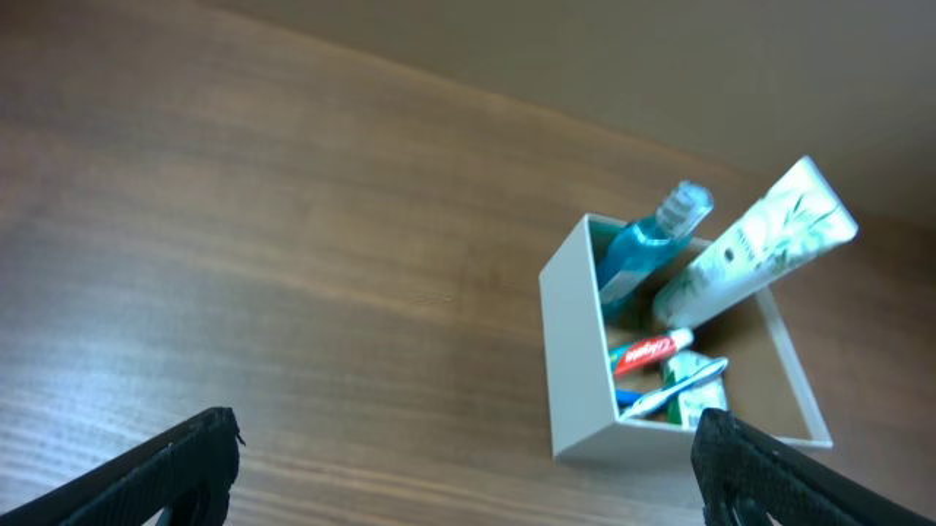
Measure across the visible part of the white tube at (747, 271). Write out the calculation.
Actual size ≈ 16.6 cm
Opposite edges: (689, 326), (832, 193)
Size in the image = sqrt((832 - 689)^2 + (326 - 193)^2) = 195 px
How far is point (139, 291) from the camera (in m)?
0.372
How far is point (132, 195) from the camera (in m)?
0.418
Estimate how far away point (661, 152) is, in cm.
70.5
